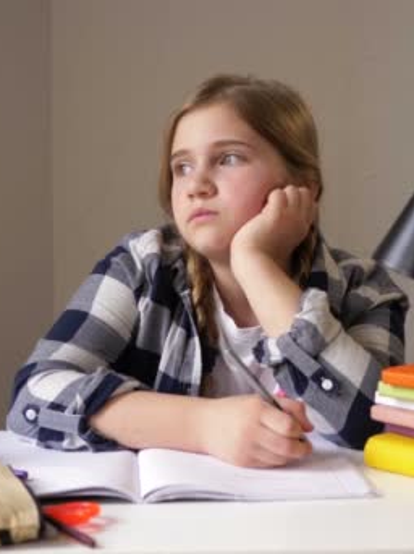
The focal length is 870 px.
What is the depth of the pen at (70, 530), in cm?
66.4
